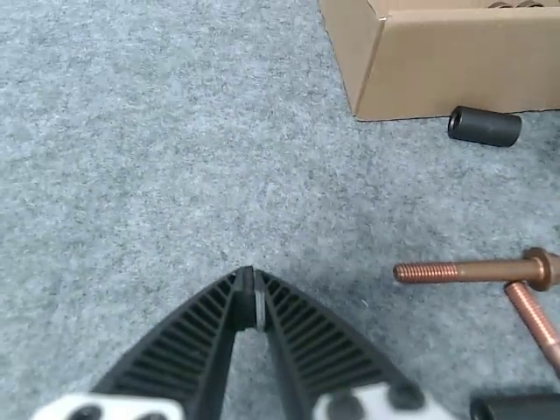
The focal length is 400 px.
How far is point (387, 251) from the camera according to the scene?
0.516 ft

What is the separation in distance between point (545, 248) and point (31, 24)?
0.777ft

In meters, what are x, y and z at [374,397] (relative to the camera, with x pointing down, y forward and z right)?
(0.036, 0.075, 0.019)

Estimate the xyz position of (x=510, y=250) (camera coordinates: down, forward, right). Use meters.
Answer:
(0.019, 0.165, 0.098)

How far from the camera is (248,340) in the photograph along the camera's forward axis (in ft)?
0.447

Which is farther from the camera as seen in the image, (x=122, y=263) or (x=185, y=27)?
(x=185, y=27)

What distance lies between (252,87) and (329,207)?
0.197 ft

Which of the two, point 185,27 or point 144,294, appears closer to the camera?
point 144,294

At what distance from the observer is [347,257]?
0.154 m

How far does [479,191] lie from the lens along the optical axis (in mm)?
174

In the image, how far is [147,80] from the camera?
163mm

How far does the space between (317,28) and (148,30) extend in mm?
75

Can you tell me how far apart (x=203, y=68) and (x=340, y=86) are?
60 mm

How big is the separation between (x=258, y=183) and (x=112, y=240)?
0.186 feet

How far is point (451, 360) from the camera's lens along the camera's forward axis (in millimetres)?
148

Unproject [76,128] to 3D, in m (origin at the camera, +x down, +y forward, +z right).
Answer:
(-0.029, 0.151, -0.074)

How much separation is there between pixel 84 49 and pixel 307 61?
0.094 meters

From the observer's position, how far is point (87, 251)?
136mm

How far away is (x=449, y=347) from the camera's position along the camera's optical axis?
14.9 centimetres

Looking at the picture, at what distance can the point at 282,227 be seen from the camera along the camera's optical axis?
0.152 meters
